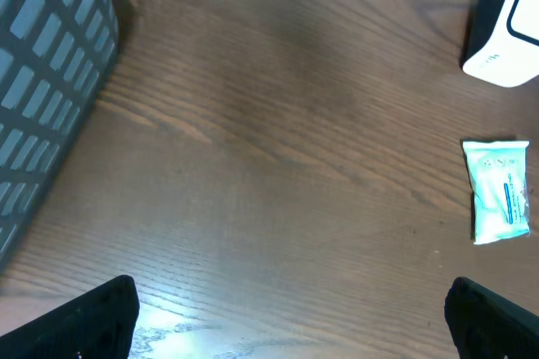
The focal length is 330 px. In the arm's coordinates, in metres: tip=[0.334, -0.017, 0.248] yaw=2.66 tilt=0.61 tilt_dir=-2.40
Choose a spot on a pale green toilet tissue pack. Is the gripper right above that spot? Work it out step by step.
Pale green toilet tissue pack: pixel (494, 158)
Going straight down, the gripper lands at: (232, 239)
Gap right in the picture ~ 0.341 m
Gap up in the picture ~ 0.104 m
Picture right, in the arm's axes = (cos(yaw), sin(yaw)) = (cos(2.66), sin(2.66)) = (-0.886, 0.463)
Picture up, in the arm's axes = (-sin(yaw), cos(yaw)) = (-0.463, -0.886)
Move = gap right * picture right + gap up * picture up = 0.341 * (-0.886, 0.463) + 0.104 * (-0.463, -0.886) = (-0.350, 0.066) m
Goal = tip + move = (0.334, -0.017) + (-0.350, 0.066) = (-0.016, 0.049) m
Length of the move = sqrt((-0.350)**2 + 0.066**2) = 0.356 m
Lined up (within 0.02 m)? 0.356 >= 0.02, so no
